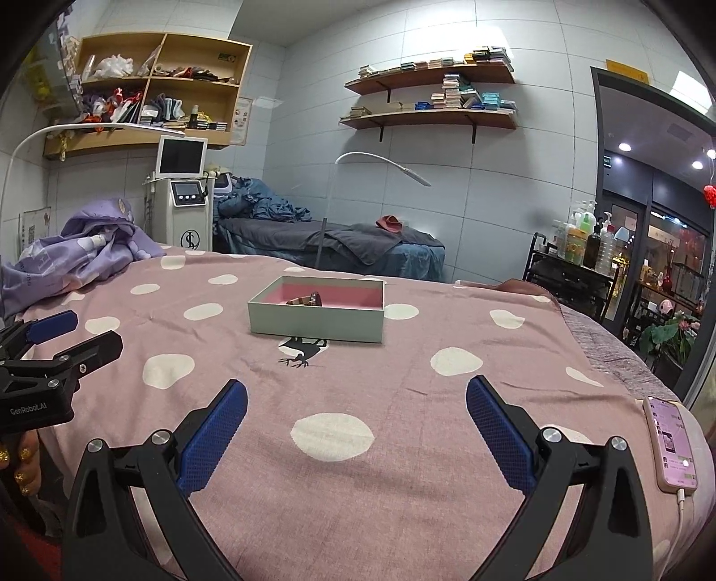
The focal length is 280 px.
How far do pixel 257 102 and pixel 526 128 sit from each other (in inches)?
106.96

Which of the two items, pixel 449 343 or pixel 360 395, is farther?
pixel 449 343

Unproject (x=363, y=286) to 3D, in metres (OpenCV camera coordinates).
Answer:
(0.010, -0.026, 0.500)

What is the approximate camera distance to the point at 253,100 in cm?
228.1

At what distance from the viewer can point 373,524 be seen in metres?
0.12

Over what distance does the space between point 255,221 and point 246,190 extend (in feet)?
1.05

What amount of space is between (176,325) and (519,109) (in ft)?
5.62

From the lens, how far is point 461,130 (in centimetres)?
129.3

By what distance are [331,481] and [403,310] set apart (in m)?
0.36

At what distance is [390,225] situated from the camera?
3.772ft

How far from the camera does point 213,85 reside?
1.25 metres

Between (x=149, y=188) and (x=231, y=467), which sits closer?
(x=231, y=467)

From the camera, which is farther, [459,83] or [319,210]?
[319,210]

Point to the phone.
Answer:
[671,445]

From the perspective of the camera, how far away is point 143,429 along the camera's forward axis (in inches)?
6.46

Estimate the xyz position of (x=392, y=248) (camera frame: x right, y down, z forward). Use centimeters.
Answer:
(13.9, -21.1, 107.5)

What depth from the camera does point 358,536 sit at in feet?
0.39

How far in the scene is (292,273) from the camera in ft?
2.15
